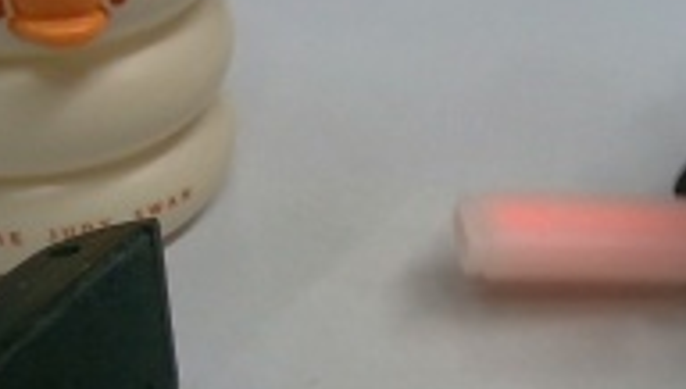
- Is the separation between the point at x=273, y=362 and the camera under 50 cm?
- Yes
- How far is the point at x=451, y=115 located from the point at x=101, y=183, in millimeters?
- Around 140 mm
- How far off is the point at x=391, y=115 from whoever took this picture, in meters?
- Around 0.293 m
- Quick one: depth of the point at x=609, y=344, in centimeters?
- Around 21.4 cm
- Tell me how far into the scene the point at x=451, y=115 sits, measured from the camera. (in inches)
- Around 11.7 in
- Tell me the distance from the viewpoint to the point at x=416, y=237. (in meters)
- Around 0.243 m
